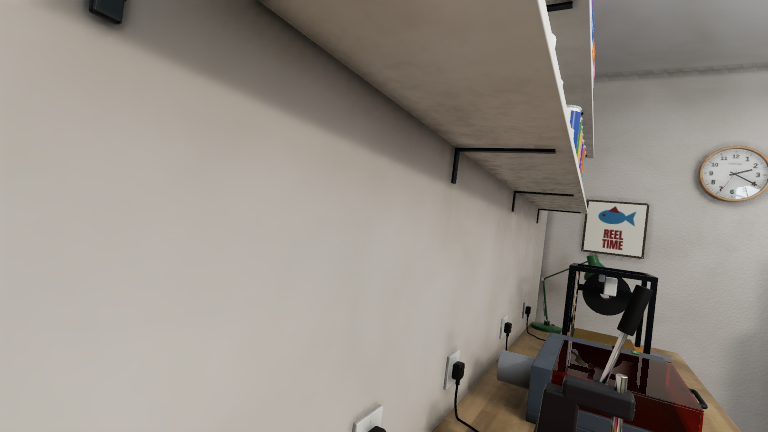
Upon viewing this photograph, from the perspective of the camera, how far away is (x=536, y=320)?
250.4 centimetres

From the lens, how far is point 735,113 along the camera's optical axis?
210.9 cm

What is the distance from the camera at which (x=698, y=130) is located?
2.18 m

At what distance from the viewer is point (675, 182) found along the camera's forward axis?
2211 millimetres

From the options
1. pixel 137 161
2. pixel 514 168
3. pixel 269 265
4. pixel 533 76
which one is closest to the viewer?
pixel 137 161

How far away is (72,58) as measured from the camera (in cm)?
24.5

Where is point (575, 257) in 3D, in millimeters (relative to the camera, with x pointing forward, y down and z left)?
(2425, 260, -1198)

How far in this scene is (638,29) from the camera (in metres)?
1.88

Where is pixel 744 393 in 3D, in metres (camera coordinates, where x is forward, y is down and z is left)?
(2.002, 0.917, -1.862)

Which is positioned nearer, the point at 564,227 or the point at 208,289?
the point at 208,289

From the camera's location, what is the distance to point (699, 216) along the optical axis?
2.15 metres

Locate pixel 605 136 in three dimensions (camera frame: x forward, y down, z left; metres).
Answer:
(2.399, -0.492, -1.371)

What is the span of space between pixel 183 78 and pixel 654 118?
2682 mm

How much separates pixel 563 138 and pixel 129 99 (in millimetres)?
654

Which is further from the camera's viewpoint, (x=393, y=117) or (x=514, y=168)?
(x=514, y=168)

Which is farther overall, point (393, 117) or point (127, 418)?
point (393, 117)

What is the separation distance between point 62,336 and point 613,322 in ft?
8.66

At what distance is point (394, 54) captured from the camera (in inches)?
17.25

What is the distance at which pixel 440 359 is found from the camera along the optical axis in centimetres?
93.1

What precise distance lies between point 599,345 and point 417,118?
44.15 inches

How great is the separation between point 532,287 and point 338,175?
201.9cm

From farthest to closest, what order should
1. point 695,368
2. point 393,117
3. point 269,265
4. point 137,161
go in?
point 695,368, point 393,117, point 269,265, point 137,161

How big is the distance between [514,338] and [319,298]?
1611 millimetres
